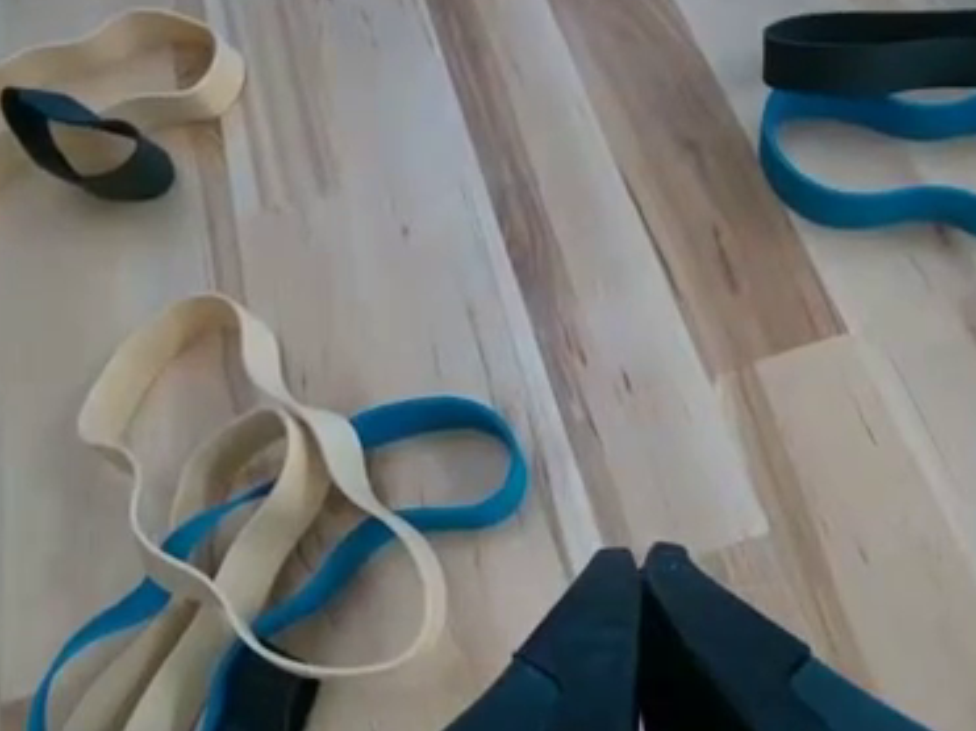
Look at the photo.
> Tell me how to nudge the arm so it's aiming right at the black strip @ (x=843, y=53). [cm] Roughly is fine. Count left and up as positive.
[-8, 7]
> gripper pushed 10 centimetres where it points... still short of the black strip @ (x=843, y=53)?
yes
